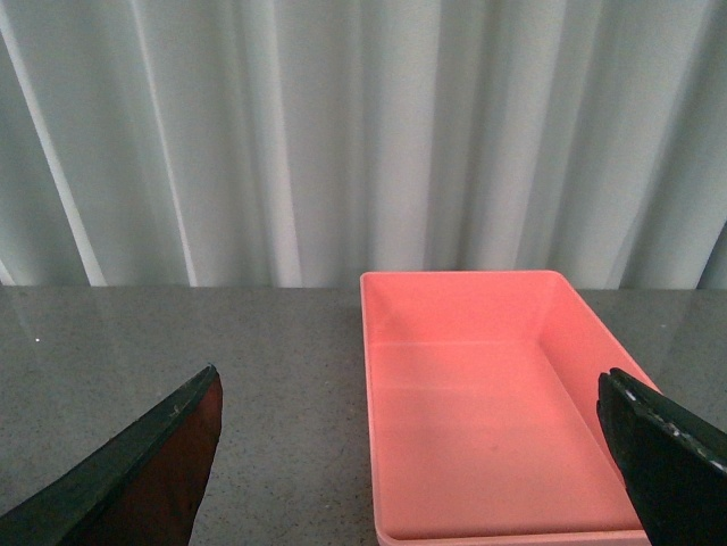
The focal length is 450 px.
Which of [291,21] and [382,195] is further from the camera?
[382,195]

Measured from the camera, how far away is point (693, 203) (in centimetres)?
63.4

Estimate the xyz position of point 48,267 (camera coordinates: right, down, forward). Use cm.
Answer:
(-50.6, -1.7, 71.9)

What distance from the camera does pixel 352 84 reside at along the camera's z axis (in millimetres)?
589

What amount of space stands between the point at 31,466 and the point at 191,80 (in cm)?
46.3

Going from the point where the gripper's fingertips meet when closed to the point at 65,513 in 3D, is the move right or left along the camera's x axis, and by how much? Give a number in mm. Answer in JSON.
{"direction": "left", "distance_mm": 48}

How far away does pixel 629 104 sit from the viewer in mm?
569

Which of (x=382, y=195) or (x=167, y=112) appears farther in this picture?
(x=382, y=195)

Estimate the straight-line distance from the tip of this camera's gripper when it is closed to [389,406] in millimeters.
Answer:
406

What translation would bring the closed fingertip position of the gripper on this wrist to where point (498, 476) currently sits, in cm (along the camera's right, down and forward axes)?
(11.6, 16.0, 31.4)

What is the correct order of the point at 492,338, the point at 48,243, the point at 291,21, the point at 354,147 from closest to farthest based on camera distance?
1. the point at 291,21
2. the point at 492,338
3. the point at 354,147
4. the point at 48,243

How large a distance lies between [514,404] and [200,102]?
0.533m

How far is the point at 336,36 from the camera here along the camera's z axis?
0.554m

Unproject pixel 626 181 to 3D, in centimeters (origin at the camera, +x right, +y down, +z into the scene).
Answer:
(35.9, -13.2, 61.2)

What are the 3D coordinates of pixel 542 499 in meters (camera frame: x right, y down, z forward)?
(0.157, 0.194, 0.393)

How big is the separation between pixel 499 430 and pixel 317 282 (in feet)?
1.199

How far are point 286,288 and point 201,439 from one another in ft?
2.048

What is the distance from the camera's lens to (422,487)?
0.404 metres

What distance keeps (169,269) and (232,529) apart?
479 mm

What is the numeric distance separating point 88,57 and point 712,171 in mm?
831

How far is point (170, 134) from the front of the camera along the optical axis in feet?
1.920

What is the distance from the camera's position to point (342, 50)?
56.5cm

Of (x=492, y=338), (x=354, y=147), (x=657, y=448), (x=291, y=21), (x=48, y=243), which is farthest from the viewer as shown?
(x=48, y=243)

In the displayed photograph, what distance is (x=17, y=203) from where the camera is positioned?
65.7 centimetres

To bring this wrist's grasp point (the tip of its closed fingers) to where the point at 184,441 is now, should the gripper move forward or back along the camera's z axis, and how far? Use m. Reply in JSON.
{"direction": "back", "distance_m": 0.019}

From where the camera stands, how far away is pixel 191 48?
552 mm
